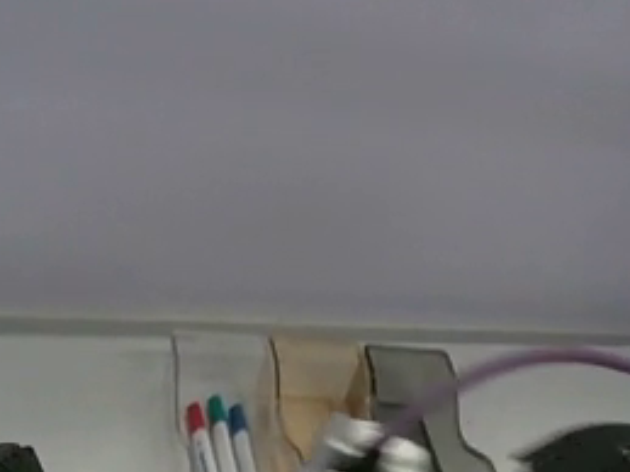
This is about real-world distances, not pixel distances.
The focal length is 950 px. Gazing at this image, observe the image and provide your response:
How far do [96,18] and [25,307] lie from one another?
0.273 meters

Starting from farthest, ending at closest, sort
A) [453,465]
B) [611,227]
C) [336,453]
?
[611,227] > [453,465] > [336,453]

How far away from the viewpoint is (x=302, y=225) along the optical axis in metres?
0.857

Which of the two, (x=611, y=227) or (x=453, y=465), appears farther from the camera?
(x=611, y=227)

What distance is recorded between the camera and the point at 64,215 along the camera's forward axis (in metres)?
0.786

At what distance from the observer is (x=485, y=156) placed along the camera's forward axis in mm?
864

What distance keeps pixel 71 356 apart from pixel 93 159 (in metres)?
0.161

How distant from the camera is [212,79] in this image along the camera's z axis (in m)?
0.744

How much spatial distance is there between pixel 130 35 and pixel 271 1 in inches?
4.11

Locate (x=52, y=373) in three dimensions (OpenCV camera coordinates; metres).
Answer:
(-0.209, 0.110, 0.760)

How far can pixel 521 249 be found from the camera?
95.2 centimetres

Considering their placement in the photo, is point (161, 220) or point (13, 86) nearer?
point (13, 86)

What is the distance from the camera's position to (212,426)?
0.754 meters

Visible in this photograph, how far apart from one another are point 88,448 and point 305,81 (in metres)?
0.328

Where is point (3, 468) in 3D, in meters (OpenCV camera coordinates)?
(-0.045, 0.034, 0.136)

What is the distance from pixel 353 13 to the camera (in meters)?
0.742

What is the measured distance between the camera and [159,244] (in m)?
0.830

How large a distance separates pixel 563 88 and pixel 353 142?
190 millimetres

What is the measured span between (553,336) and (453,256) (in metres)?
0.175

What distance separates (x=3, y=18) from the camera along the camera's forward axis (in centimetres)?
67.5

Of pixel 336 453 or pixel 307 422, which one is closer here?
pixel 336 453

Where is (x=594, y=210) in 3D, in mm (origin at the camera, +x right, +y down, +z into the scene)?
(278, -24, 944)

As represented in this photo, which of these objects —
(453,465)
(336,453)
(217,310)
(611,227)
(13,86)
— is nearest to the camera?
(336,453)
